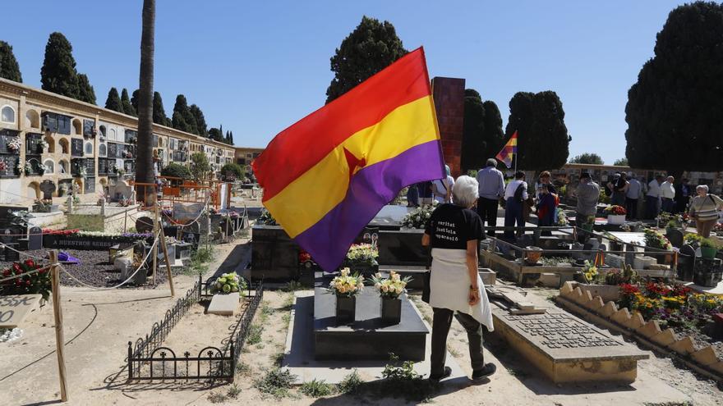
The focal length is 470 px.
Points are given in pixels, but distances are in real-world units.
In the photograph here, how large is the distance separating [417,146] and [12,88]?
2227 cm

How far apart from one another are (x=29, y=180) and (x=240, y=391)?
21.6 m

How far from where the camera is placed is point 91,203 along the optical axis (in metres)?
21.1

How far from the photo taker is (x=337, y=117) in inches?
185

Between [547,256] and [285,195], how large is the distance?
7766 millimetres

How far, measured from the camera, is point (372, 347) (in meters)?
5.34

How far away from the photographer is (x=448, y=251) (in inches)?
172

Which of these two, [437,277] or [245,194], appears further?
[245,194]

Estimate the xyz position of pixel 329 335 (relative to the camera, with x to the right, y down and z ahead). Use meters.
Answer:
(-0.36, 1.50, 5.29)

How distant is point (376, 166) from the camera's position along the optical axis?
177 inches

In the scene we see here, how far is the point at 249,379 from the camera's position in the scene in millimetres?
4895

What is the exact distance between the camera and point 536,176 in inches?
1877

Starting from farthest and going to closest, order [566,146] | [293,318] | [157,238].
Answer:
[566,146] > [157,238] > [293,318]

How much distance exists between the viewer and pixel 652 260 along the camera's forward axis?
375 inches

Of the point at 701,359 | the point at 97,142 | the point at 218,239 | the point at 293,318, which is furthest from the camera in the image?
the point at 97,142

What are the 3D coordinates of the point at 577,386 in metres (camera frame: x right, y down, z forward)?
(2.25, 1.91, 4.88)

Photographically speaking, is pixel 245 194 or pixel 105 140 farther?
pixel 245 194

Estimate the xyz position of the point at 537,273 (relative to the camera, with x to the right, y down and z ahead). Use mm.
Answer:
(3487, 1398, 9273)

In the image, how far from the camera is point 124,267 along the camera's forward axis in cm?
921

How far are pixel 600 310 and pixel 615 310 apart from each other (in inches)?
11.6

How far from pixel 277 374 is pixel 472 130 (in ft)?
145

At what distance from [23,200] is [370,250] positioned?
19249 mm

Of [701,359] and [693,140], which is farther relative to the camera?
[693,140]
